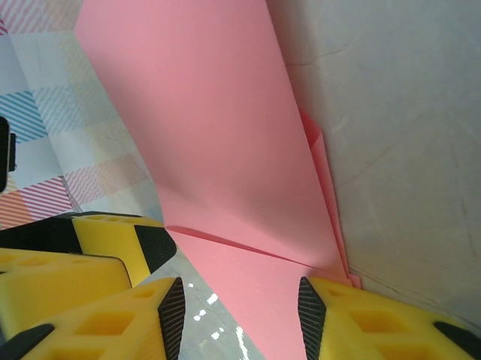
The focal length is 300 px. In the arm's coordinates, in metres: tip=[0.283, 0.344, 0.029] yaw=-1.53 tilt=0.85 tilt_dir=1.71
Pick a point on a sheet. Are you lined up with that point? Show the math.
Sheet: at (211, 150)
Spot straight below the gripper: (283, 261)
Offset right in the image ≈ -0.037 m
Offset up in the image ≈ 0.031 m
Image right, in the arm's axes = (cos(yaw), sin(yaw)) = (cos(-1.53), sin(-1.53)) = (0.041, -0.999)
Image up, in the arm's axes = (-sin(yaw), cos(yaw)) = (0.999, 0.041)
Move = offset right * image right + offset up * image up = -0.037 * (0.041, -0.999) + 0.031 * (0.999, 0.041) = (0.029, 0.038) m
Target = tip + move = (0.283, 0.344) + (0.029, 0.038) = (0.312, 0.382) m
Distance to move = sqrt(0.029^2 + 0.038^2) = 0.048 m
Lined up (within 0.02 m)? 0.048 >= 0.02, so no
